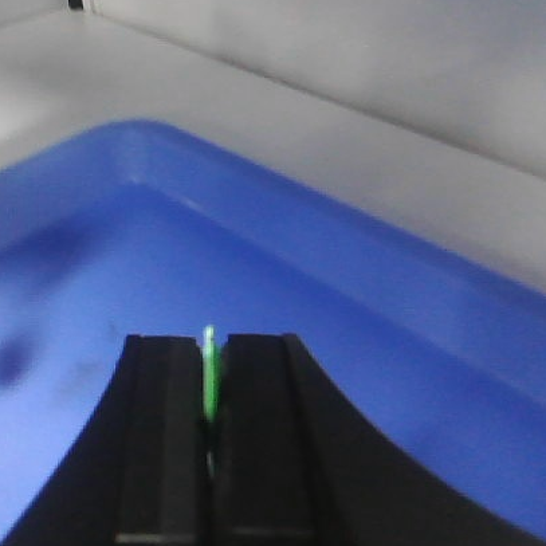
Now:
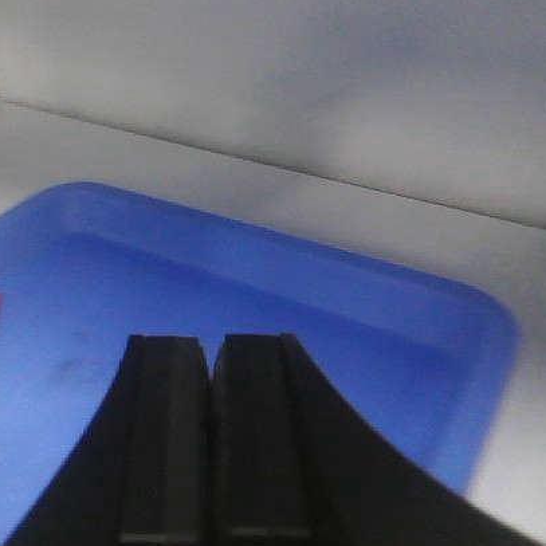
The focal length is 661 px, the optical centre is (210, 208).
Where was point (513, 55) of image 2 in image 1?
out of view
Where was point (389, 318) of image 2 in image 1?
out of view
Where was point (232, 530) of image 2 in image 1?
on the gripper
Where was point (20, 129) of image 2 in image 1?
[102, 47]
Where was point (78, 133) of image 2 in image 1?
[165, 59]
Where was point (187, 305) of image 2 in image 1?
[256, 308]
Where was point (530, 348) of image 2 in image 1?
out of view
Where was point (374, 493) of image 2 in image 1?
on the gripper
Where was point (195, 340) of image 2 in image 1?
on the gripper
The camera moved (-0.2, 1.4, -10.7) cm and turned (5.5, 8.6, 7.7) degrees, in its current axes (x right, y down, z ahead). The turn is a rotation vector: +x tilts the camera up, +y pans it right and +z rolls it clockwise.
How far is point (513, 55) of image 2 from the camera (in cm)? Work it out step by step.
Same point in image 1: out of view, so can't triangulate
Depth ≈ 42.1 cm
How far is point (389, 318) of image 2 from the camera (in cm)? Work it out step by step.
Same point in image 1: out of view, so can't triangulate
Depth ≈ 36.2 cm
